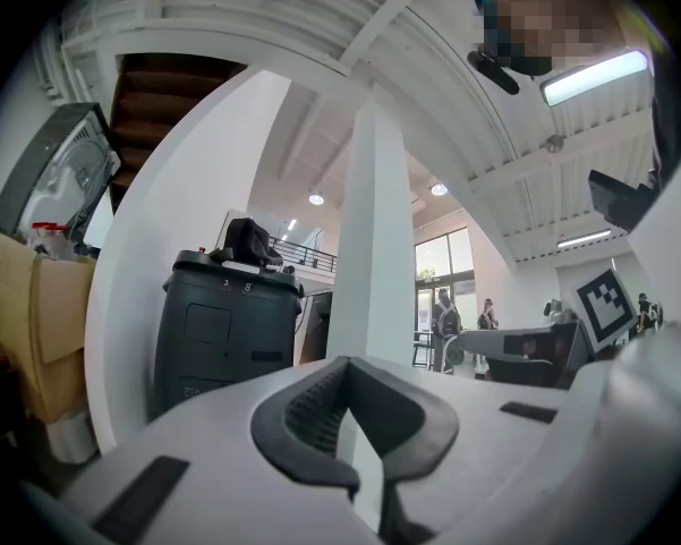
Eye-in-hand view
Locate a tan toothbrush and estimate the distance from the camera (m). I can't tell, because I don't see any tan toothbrush.
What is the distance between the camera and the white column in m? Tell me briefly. The camera sees the white column at a depth of 0.48m.
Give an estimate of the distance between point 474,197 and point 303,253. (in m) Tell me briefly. The real-world distance between point 474,197 and point 303,253 is approximately 5.73m.
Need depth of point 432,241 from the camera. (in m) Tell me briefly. Looking through the camera, point 432,241 is about 6.21m away.
